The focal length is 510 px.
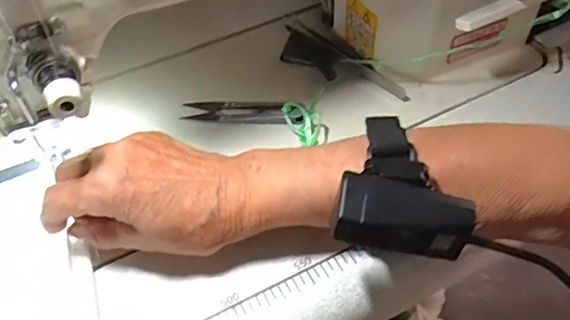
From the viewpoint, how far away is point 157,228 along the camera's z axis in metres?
0.288

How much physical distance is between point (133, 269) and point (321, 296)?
0.396 feet

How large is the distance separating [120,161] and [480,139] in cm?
20.6

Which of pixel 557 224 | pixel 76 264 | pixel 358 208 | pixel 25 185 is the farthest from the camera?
pixel 25 185

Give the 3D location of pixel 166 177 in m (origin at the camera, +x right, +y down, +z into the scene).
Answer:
(-0.068, 0.010, 0.291)

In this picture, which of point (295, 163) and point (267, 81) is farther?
point (267, 81)

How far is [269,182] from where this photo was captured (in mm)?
293

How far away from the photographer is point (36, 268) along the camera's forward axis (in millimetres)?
304

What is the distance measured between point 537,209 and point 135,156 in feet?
0.737

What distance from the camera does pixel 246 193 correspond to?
11.61 inches

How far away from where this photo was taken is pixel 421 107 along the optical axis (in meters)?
0.401

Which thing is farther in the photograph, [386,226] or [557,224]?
[557,224]

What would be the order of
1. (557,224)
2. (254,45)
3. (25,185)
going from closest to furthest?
(557,224)
(25,185)
(254,45)

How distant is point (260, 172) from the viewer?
0.300 meters

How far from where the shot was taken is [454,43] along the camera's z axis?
1.295ft

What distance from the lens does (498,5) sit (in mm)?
356

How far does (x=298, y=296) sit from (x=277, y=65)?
21.1 centimetres

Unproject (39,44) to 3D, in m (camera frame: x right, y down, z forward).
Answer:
(-0.126, -0.059, 0.260)

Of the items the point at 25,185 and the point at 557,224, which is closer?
the point at 557,224

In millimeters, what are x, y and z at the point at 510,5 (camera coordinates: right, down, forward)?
(157, -108, 354)

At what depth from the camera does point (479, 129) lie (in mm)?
301

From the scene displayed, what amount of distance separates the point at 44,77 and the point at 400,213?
0.193 m

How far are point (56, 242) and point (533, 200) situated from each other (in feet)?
0.924
